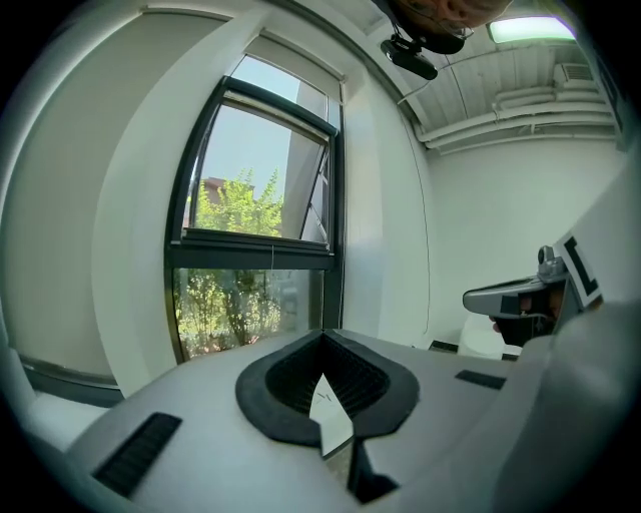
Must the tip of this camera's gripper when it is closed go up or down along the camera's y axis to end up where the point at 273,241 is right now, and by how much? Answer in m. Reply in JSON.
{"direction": "up", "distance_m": 0.113}

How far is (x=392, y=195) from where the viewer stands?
716 mm

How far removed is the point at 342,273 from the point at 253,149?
0.843m

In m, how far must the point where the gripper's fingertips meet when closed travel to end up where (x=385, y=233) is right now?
0.627

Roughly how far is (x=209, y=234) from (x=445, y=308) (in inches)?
90.48

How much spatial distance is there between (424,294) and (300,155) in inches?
54.35

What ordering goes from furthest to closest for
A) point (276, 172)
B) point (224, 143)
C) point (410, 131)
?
point (410, 131), point (276, 172), point (224, 143)

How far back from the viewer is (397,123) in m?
0.940

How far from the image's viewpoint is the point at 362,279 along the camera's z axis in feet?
2.367

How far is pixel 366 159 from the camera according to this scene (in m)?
0.709

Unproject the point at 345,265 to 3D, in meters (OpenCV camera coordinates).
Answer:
(0.123, 0.047, 0.809)

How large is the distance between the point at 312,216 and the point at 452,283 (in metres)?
1.800

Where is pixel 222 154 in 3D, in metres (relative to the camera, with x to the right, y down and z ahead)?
(-0.516, -0.529, 0.620)

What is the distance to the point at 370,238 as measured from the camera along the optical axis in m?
0.693

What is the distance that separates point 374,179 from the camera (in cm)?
67.4

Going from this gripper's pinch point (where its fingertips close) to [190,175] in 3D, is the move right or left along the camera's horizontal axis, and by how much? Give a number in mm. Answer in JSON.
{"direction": "left", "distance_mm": 475}

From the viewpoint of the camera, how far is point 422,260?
1037 mm

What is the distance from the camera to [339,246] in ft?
2.650

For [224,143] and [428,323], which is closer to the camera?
[224,143]

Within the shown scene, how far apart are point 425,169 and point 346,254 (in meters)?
1.488

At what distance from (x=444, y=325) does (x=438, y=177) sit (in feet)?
6.204

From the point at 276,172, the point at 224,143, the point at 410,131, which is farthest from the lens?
the point at 410,131

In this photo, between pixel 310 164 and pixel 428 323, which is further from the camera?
pixel 428 323

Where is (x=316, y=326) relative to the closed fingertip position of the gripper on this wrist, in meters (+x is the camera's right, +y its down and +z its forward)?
(-0.042, 0.398, 0.817)

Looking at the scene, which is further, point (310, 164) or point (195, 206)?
point (310, 164)

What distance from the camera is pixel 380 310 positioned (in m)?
0.635

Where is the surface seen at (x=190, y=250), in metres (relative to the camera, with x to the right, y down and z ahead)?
(-0.452, -0.018, 0.427)
